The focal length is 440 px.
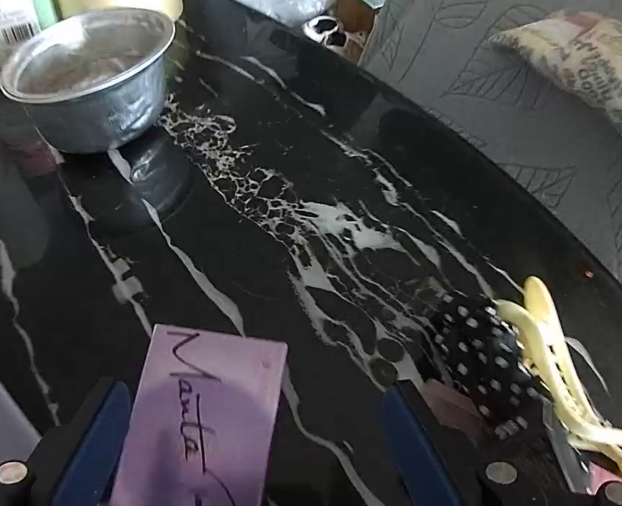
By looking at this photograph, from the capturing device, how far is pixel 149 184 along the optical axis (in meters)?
0.21

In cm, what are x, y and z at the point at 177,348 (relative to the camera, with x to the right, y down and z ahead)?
(-4.7, 3.4, 14.9)

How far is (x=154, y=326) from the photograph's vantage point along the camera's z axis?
153mm

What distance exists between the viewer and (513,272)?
20.2 cm

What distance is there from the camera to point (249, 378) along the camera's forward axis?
146mm

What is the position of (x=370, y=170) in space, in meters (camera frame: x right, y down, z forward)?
(0.032, -0.043, 0.228)

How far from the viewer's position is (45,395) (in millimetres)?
146

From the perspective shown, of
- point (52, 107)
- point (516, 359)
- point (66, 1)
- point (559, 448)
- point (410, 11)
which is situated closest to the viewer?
point (559, 448)

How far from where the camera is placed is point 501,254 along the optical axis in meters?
0.21

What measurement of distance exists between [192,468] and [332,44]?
5.251 ft

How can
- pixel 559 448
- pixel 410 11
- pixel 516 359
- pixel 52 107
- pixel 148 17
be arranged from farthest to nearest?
pixel 410 11, pixel 148 17, pixel 52 107, pixel 516 359, pixel 559 448

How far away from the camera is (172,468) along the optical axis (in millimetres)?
126

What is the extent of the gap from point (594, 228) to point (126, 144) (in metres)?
0.37

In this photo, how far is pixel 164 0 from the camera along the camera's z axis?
0.28 m

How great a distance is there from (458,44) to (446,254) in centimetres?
26.7

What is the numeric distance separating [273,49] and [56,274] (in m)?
0.21

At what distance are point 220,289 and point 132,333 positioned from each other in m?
0.04

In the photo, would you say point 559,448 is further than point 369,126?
No

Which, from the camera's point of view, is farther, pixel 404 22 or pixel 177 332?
pixel 404 22

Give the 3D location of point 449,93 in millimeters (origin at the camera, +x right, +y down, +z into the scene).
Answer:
(136, -151, 388)

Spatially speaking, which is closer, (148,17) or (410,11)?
(148,17)

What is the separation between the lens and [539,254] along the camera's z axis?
0.21 meters

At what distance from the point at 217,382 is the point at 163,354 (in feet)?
0.07
